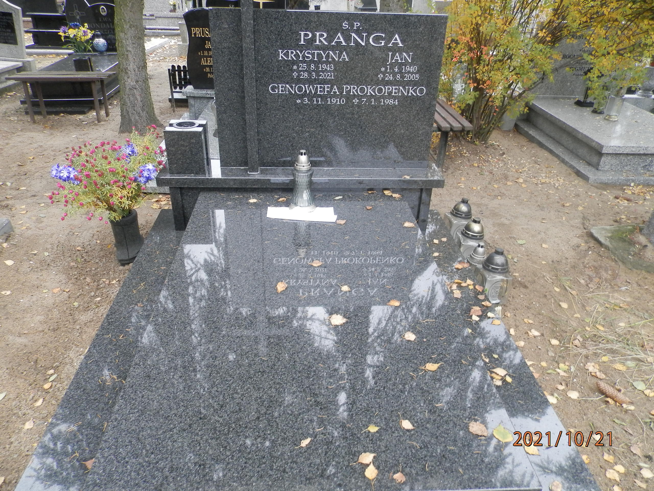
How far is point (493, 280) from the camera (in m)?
2.314
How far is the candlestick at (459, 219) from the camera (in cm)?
291.6
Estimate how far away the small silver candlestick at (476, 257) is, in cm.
250.0
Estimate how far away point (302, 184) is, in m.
2.268
